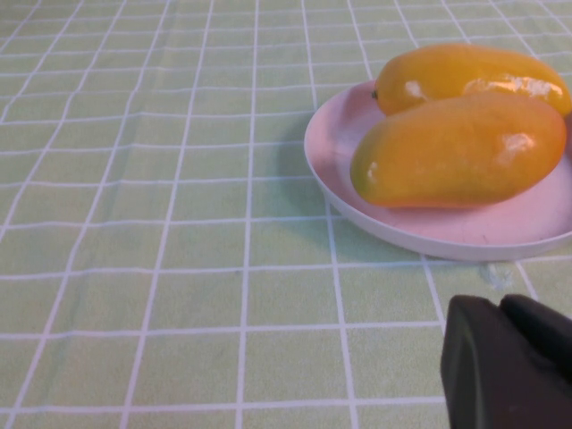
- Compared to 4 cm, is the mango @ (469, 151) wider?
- Yes
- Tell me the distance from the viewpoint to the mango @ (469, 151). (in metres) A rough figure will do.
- 0.27 m
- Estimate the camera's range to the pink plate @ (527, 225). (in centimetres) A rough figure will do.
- 30 cm
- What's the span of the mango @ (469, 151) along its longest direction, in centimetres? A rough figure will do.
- 11 cm
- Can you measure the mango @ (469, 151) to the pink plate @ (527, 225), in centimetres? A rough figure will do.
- 6 cm
